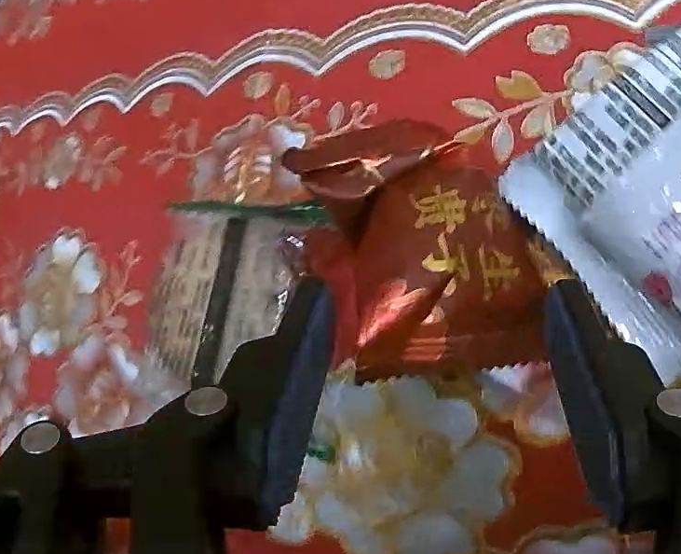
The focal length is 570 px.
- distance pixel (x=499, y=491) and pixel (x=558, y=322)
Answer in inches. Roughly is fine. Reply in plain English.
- A string stretched from pixel (x=499, y=491) to pixel (x=558, y=322) would measure 2 in.
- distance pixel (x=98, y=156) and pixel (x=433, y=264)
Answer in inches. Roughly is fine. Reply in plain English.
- A string stretched from pixel (x=98, y=156) to pixel (x=433, y=264) would measure 7 in.
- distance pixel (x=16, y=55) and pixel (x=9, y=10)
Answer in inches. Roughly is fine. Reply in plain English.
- A string stretched from pixel (x=16, y=55) to pixel (x=9, y=10) would measure 3 in.
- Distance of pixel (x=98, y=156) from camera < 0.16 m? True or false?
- false
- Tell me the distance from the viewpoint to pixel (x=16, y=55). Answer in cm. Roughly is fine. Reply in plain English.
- Pixel (x=16, y=55) sits 31 cm from the camera.
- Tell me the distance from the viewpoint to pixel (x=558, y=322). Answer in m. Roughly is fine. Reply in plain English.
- Along the camera's viewing axis, pixel (x=558, y=322) is 0.10 m out.
